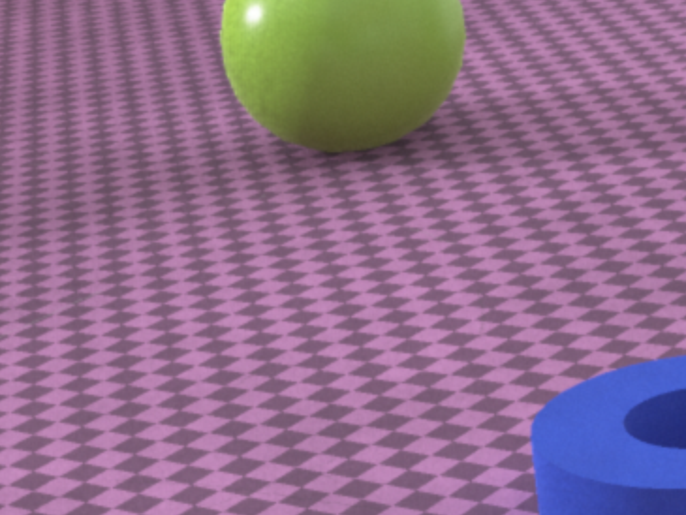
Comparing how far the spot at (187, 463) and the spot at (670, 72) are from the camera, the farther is the spot at (670, 72).
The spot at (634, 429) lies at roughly 49.4 cm from the camera.
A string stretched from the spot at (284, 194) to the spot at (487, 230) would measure 8.3 cm.
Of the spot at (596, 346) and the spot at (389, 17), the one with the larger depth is the spot at (389, 17).
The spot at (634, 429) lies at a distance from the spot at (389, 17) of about 26.6 cm.
